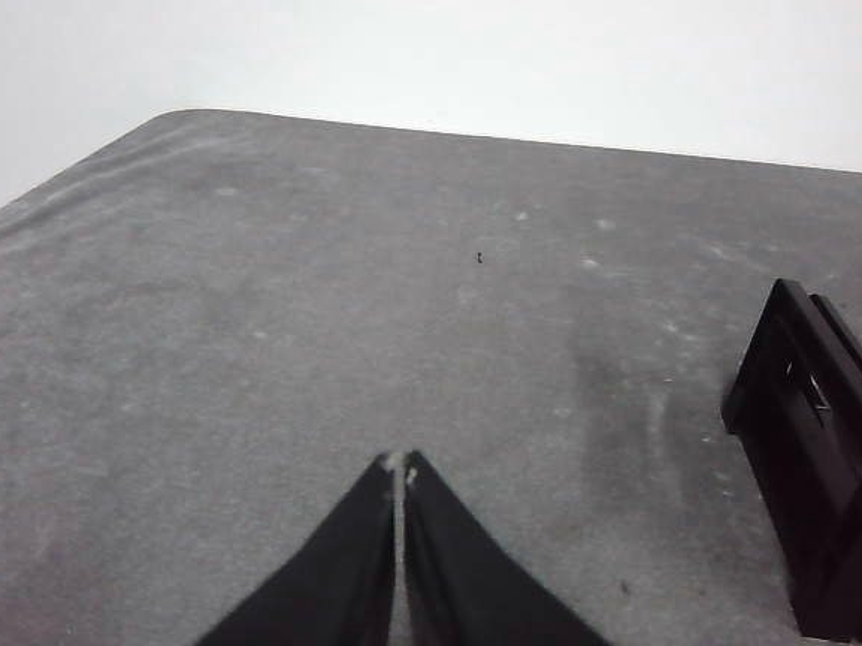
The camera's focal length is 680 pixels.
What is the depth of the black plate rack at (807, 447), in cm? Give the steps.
Actual size ≈ 13.3 cm
Opposite edges: (794, 281), (794, 615)
Apparent size = 615 - 281 = 334 px
Depth = focal length · actual size / apparent size = 680 · 13.3 / 334 = 27.1 cm
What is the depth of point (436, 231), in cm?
51.4
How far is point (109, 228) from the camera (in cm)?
48.8
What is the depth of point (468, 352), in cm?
37.6
